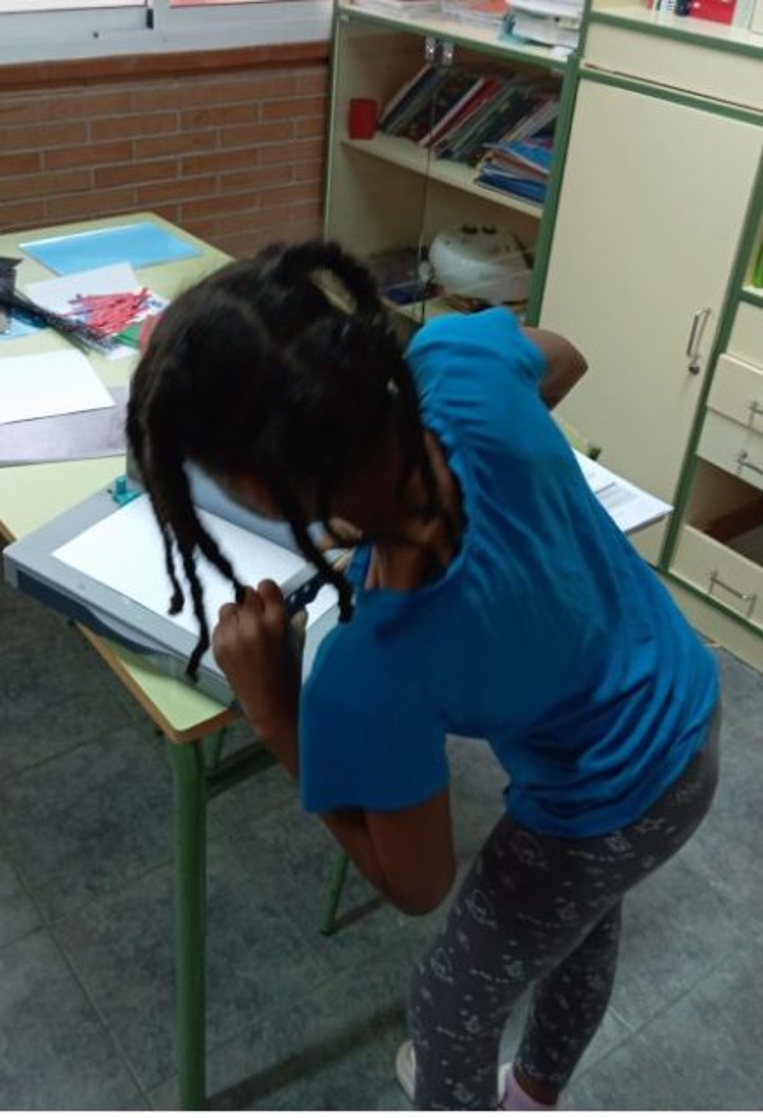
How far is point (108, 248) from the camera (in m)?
2.168
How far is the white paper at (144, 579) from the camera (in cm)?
123.1
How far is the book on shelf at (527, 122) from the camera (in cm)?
275.6
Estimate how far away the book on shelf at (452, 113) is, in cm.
295.5
